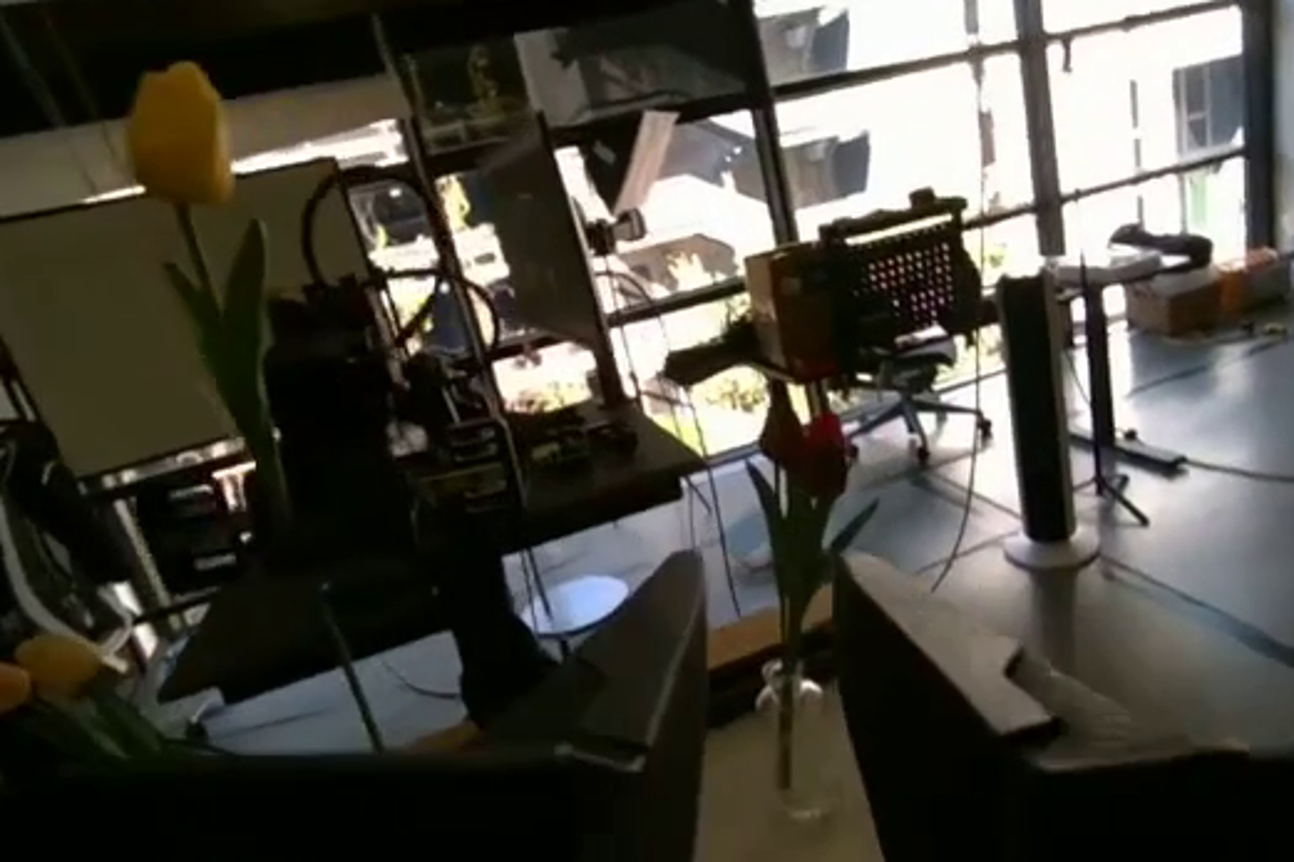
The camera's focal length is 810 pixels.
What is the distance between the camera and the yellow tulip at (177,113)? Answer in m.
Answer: 0.29 m.
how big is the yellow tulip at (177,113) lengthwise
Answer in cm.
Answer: 5 cm.
